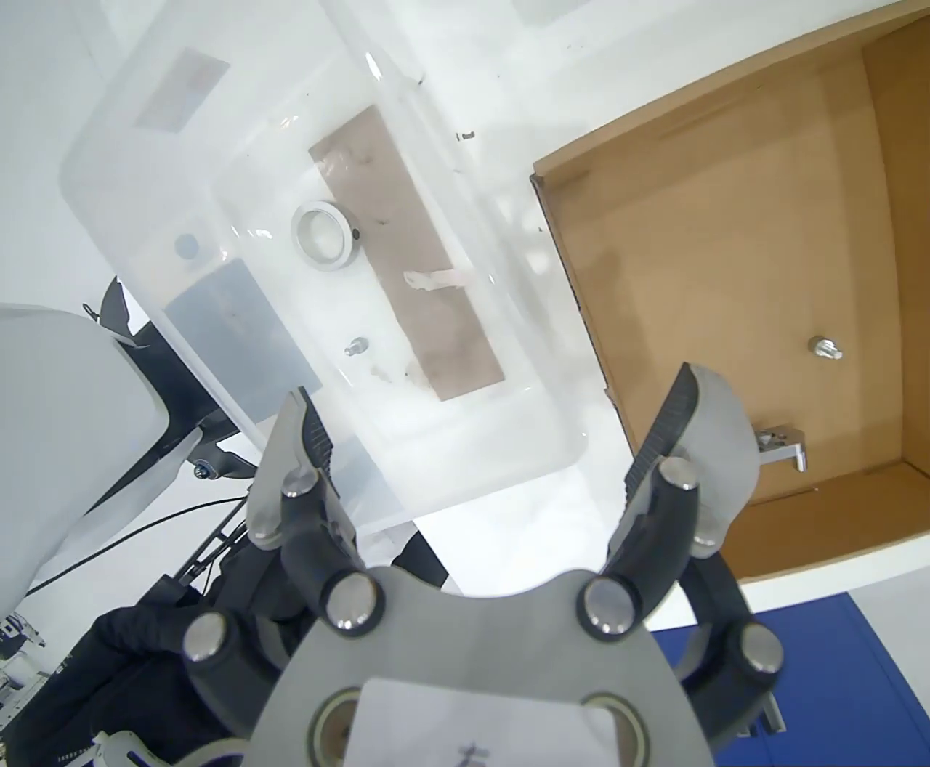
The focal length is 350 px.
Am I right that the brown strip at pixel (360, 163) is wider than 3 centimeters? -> Yes.
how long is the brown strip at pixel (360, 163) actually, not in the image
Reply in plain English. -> The estimate for the length of the brown strip at pixel (360, 163) is 21.6 centimeters.
